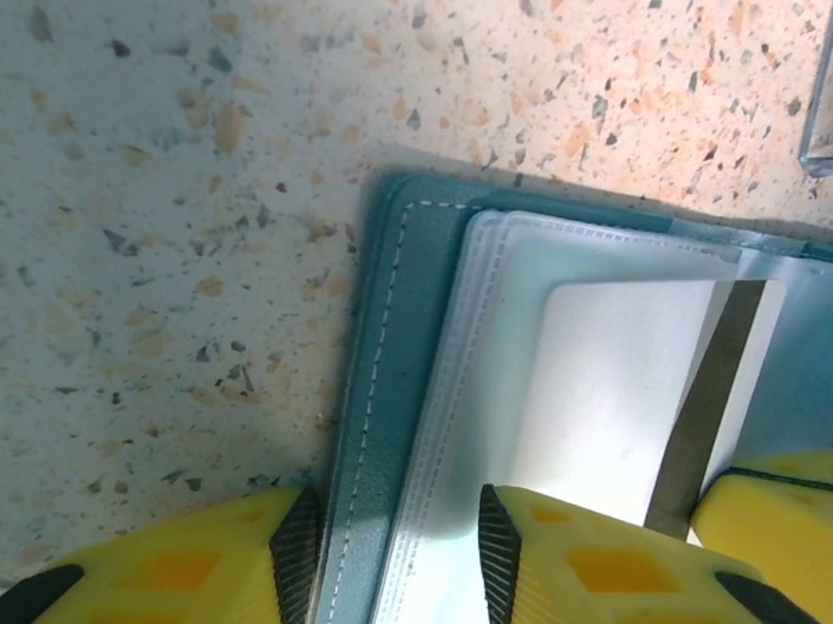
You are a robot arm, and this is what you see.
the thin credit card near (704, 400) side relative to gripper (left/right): right
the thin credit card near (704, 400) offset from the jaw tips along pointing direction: 1.1in
